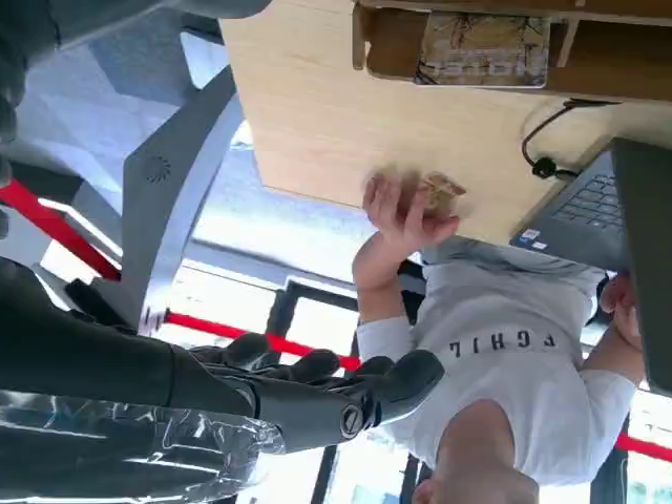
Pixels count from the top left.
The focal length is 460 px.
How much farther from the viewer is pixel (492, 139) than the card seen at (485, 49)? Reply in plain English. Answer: Around 275 millimeters, I think.
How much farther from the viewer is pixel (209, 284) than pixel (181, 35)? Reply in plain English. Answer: Around 2188 millimeters, I think.
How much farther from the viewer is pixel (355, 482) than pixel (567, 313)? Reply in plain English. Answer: Around 2335 millimeters, I think.
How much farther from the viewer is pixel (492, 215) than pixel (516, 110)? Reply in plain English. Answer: Around 196 millimeters, I think.
